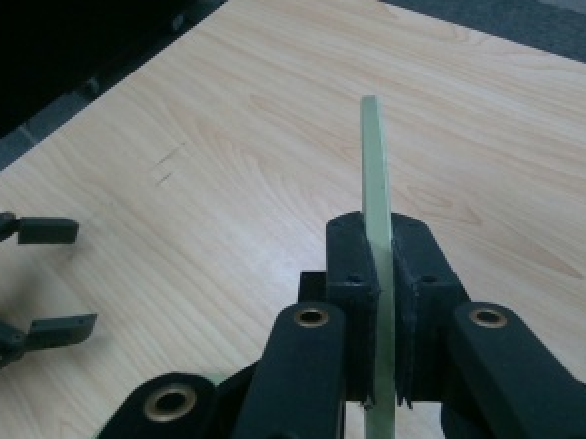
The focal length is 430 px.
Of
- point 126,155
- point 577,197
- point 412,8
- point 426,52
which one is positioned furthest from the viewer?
point 412,8

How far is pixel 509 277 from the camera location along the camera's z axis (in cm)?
26.7

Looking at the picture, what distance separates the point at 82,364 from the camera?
12.60 inches

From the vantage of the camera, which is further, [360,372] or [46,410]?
[46,410]

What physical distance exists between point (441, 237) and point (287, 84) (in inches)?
8.89

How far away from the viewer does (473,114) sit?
1.140ft

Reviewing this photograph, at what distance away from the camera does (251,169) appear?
379 mm

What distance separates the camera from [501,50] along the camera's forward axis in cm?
37.8

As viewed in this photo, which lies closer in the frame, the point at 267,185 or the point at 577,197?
the point at 577,197

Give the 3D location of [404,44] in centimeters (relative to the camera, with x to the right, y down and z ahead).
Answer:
(11.0, -17.3, 41.7)

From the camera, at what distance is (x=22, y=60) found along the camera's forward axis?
1.161 metres

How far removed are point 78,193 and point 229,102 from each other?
16.5 cm

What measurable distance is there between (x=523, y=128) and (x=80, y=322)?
1.163 feet

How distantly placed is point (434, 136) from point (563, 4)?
4.124ft

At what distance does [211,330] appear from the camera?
0.306m

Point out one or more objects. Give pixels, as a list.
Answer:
- plate (372, 191)

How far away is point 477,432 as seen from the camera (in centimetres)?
6.3

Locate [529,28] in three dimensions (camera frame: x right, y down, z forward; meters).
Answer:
(0.695, -0.562, 1.202)
